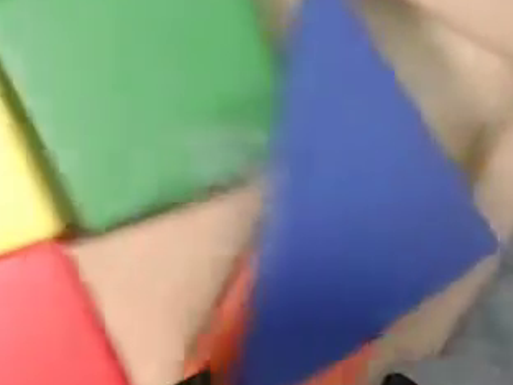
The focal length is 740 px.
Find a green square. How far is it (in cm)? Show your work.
Position in the image: (134, 51)
Endpoints: (32, 123), (257, 18)
Size in the image = √((257 - 32)² + (123 - 18)²) = 248 px
Actual size ≈ 3.5 cm
Distance = focal length × actual size / size in the image = 740 × 3.5 / 248 = 10.4 cm
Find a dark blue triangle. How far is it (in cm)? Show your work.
Position in the image: (374, 224)
Endpoints: (272, 193), (488, 226)
Size in the image = √((488 - 272)² + (226 - 193)²) = 219 px
Actual size ≈ 3.0 cm
Distance = focal length × actual size / size in the image = 740 × 3.0 / 219 = 10.1 cm
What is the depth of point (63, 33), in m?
0.101
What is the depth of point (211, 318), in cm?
11.6
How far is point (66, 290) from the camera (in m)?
0.113
